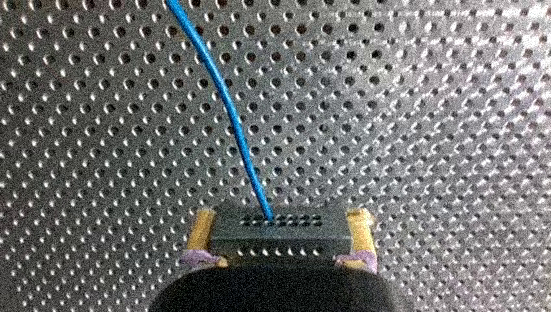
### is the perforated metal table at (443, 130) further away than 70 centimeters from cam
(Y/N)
N

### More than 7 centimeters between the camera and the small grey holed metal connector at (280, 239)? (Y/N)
Y

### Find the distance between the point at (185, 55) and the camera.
31.1 centimeters

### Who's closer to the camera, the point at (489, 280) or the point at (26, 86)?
the point at (26, 86)

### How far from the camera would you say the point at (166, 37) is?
30.6 centimeters

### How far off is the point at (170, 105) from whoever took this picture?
32.9 centimeters

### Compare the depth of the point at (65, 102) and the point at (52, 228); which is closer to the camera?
the point at (65, 102)

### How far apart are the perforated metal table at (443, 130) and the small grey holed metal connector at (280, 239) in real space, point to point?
27.2 centimeters

